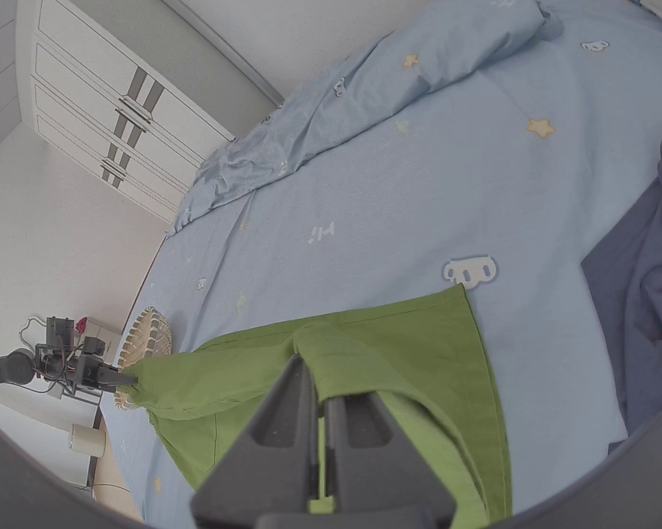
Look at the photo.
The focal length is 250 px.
distance camera the spot at (403, 153)
Report lengths in centimetres.
35.2 cm
Which of the spot at (168, 143) or the spot at (480, 238) is the shorter distance from the camera?
the spot at (480, 238)
i need the depth for the spot at (485, 242)
Report lengths in centimetres.
22.4 cm
Estimate the real-world distance between the spot at (180, 183) and the spot at (400, 90). Report lengths in centimetres.
176.7 cm
What's the range from the camera to the spot at (180, 183) in centimetres?
158.3 cm
Does the spot at (400, 90) lie farther from the camera than the spot at (150, 71)?
no
